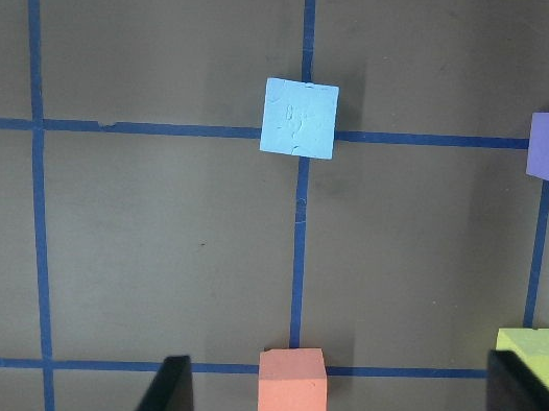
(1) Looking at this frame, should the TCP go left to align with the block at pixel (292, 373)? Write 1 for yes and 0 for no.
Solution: 1
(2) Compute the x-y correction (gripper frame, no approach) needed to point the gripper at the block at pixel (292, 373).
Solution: It's 0.8 inches left and 5.6 inches down.
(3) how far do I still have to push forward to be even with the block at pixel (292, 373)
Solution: 10.6 inches from the fingertips.
